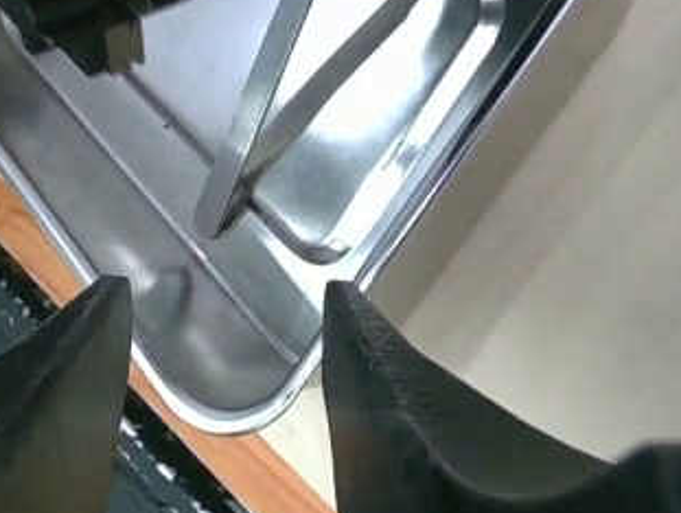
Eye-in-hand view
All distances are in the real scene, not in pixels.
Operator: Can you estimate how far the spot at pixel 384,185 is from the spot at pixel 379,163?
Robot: 0.6 centimetres
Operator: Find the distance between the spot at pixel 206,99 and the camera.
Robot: 26.6 centimetres
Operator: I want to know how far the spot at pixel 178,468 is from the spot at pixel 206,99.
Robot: 12.0 centimetres
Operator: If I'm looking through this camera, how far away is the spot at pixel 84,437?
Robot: 11.1 centimetres
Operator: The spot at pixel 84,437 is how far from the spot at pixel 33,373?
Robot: 1.7 centimetres
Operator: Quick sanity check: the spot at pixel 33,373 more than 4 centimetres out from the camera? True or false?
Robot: true
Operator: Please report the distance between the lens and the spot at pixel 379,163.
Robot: 23.0 centimetres
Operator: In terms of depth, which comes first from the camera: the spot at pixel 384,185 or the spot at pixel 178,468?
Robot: the spot at pixel 384,185
